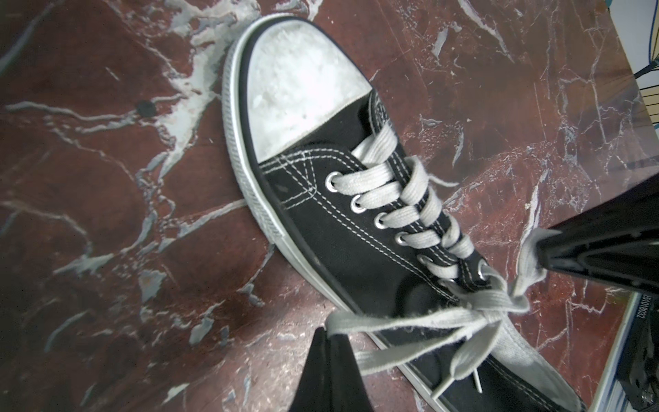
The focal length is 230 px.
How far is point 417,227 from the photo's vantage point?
0.116 meters

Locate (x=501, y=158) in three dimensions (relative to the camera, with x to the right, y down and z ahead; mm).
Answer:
(161, -41, 215)

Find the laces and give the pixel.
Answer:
(492, 301)

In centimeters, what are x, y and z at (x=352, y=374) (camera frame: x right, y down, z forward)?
(0.7, 4.7, 6.8)

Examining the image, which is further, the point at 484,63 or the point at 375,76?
the point at 484,63

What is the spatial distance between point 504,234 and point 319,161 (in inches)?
7.72

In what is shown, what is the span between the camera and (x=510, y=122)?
22.5 cm

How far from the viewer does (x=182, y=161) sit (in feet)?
0.386

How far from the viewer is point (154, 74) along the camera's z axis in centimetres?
11.6

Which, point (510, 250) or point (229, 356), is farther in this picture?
point (510, 250)

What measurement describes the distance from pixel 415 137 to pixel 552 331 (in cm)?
22.4

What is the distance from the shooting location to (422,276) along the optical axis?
0.135 m

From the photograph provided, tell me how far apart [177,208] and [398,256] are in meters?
0.119

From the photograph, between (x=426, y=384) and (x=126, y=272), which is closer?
(x=126, y=272)

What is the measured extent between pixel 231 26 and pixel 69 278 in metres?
0.141

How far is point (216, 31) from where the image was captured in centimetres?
12.9

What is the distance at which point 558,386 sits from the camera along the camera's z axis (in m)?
0.126

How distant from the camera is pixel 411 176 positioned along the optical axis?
10.8cm
